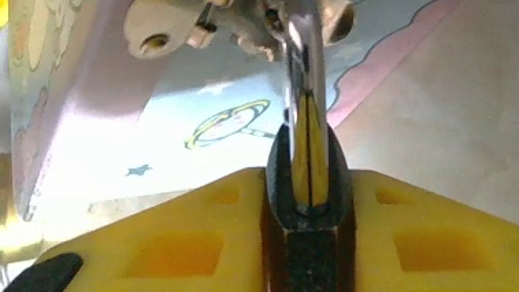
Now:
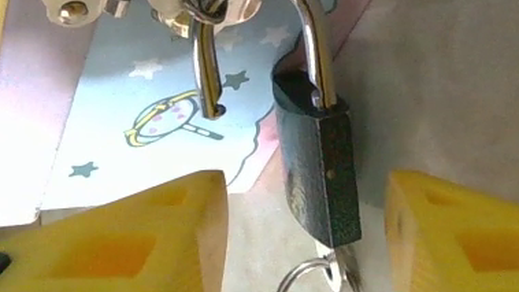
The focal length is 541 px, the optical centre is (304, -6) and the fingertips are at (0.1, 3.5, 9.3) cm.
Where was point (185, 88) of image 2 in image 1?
[251, 99]
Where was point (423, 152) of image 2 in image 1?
[504, 151]
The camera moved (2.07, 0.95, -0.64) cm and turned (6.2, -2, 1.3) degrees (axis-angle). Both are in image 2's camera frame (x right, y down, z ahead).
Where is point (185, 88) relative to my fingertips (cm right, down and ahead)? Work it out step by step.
Same point in image 1: (251, 99)
Lens distortion: small
Without the rotation = (251, 99) rotated by (-6.2, 2, -1.3) degrees = (272, 162)
Parallax in x = 272 - 185 = 87 px
Pixels from centre = 272 - 304 = -32 px
Depth = (focal length * move right - pixels from centre * move ahead) / parallax = (541 * 2.07 - (-32) * (-0.64)) / 87 = (1119.87 - 20.48) / 87 = 1099.39 / 87 = 12.6 cm
Right of the camera = (x - centre x) * depth / focal length = (185 - 304) * 12.6 / 541 = -2.8 cm
Down from the camera = (y - centre y) * depth / focal length = (88 - (-6)) * 12.6 / 541 = 2.2 cm
From the fingertips = (right, down, depth) - fingertips = (-2.8, 2.2, 12.6) - (0.1, 3.5, 9.3) = (-2.9, -1.3, 3.3) cm
Is that point where the fingertips would close? no
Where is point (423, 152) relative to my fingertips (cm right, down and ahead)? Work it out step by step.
Same point in image 1: (504, 151)
Lens distortion: small
Without the rotation = (504, 151) rotated by (-6.2, 2, -1.3) degrees = (538, 214)
Parallax in x = 538 - 423 = 115 px
Pixels from centre = 538 - 304 = 234 px
Depth = (focal length * move right - pixels from centre * move ahead) / parallax = (541 * 2.07 - 234 * (-0.64)) / 115 = (1119.87 - (-149.76)) / 115 = 1269.63 / 115 = 11.0 cm
Right of the camera = (x - centre x) * depth / focal length = (423 - 304) * 11.0 / 541 = 2.4 cm
Down from the camera = (y - centre y) * depth / focal length = (152 - (-6)) * 11.0 / 541 = 3.2 cm
From the fingertips = (right, down, depth) - fingertips = (2.4, 3.2, 11.0) - (0.1, 3.5, 9.3) = (2.3, -0.3, 1.7) cm
Is that point where the fingertips would close? no
